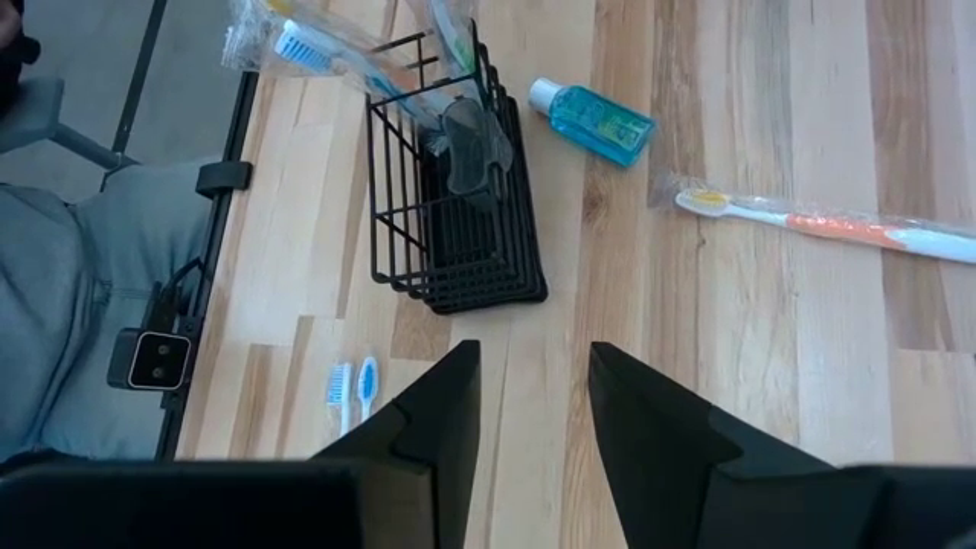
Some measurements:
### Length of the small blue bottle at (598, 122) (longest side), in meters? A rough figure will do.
0.09 meters.

